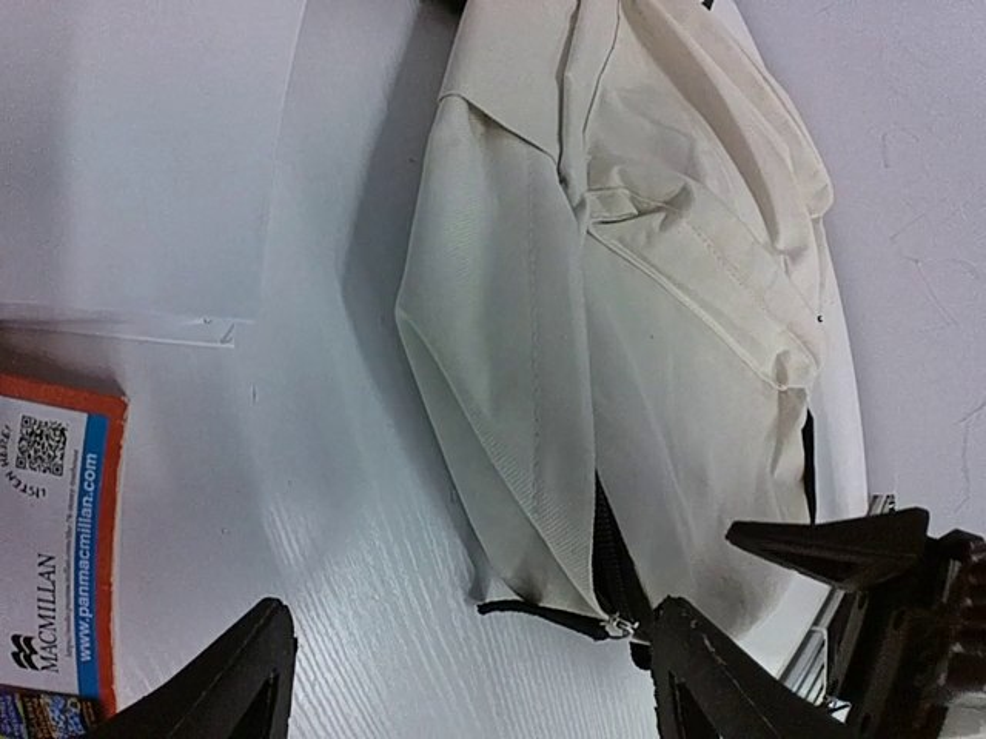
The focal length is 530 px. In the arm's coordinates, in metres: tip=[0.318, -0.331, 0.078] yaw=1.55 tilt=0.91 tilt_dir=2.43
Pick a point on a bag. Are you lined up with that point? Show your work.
Bag: pixel (647, 308)
Spot straight below the gripper: (332, 566)
Error right in the image: about 0.136 m
Error up in the image: about 0.103 m
Image right, in the arm's axes = (cos(yaw), sin(yaw)) = (cos(1.55), sin(1.55)) = (0.021, 1.000)
Image up, in the arm's axes = (-sin(yaw), cos(yaw)) = (-1.000, 0.021)
Move = error right * image right + error up * image up = 0.136 * (0.021, 1.000) + 0.103 * (-1.000, 0.021) = (-0.100, 0.138) m
New position = tip + move = (0.318, -0.331) + (-0.100, 0.138) = (0.218, -0.193) m
Distance to move = sqrt((-0.100)^2 + 0.138^2) = 0.170 m
Lined up (within 0.02 m)? 0.170 >= 0.02, so no
